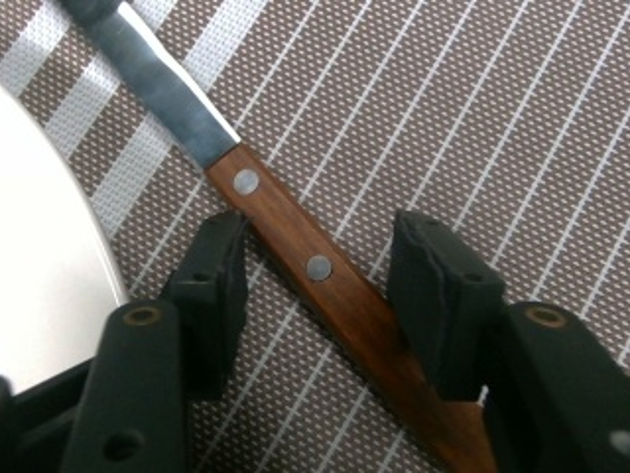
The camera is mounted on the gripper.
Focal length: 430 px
[INFO] real distance the surface at x=274, y=182 to the knife at x=282, y=231: 13mm
[INFO] est. distance the surface at x=611, y=99 to the surface at x=168, y=306: 123mm
[INFO] line length the surface at x=237, y=152 to the surface at x=367, y=186: 35mm
